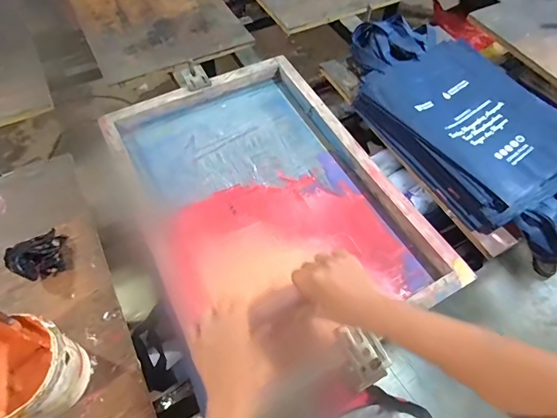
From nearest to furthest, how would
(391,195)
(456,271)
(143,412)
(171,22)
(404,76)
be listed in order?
(143,412), (456,271), (391,195), (404,76), (171,22)

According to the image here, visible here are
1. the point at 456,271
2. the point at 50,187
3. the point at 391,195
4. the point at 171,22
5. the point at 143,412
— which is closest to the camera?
the point at 143,412

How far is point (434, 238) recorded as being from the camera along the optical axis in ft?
2.118

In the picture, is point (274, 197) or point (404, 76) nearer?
point (274, 197)

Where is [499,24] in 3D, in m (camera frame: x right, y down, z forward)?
(0.739, -0.617, 1.226)

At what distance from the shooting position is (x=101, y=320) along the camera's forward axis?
60.1cm

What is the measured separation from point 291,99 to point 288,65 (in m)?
0.087

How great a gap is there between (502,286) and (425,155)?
3.724 ft

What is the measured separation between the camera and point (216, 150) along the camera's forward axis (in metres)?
0.790

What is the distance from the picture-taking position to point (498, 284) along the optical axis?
1.588 m

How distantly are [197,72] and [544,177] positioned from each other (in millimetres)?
774

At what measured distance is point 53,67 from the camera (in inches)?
39.71

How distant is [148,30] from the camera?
1004 millimetres

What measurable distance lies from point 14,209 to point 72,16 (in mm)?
664

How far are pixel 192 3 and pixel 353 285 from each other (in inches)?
40.14

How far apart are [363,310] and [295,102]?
560 mm

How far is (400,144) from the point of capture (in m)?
0.817

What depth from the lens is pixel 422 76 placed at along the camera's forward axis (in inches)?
32.97

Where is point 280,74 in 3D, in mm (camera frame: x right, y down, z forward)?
(5, -327, 894)

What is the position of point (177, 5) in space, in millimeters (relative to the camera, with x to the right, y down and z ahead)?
(-300, -604, 1087)

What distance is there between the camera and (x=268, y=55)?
246.3 centimetres

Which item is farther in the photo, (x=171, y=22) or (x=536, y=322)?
(x=536, y=322)
